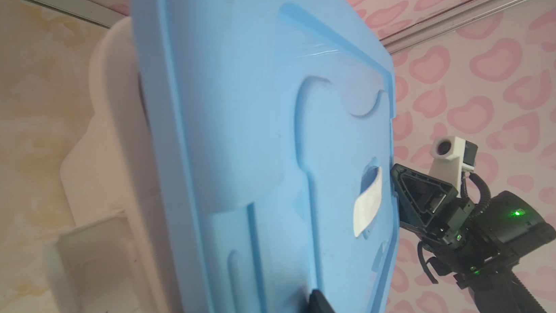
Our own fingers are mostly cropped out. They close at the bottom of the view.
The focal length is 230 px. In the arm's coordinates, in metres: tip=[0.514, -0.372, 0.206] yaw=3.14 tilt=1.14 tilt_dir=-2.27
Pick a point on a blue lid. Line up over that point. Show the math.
Blue lid: at (268, 70)
Going straight down, the gripper lands at: (258, 304)
Offset right in the picture ≈ -0.043 m, ignoring height (the point only appears right of the landing spot because of the viewpoint)
Offset up in the picture ≈ 0.063 m
Picture right, in the arm's axes = (cos(yaw), sin(yaw)) = (cos(3.14), sin(3.14)) = (-1.000, 0.002)
Picture up, in the arm's axes = (-sin(yaw), cos(yaw)) = (-0.002, -1.000)
Move = offset right · picture right + offset up · picture up = -0.043 · (-1.000, 0.002) + 0.063 · (-0.002, -1.000) = (0.043, -0.063) m
Target = tip + move = (0.514, -0.372) + (0.043, -0.063) = (0.557, -0.435) m
Length of the move = √(0.043² + (-0.063)²) = 0.076 m
Lined up already (within 0.02 m)? 0.076 ≥ 0.02, so no
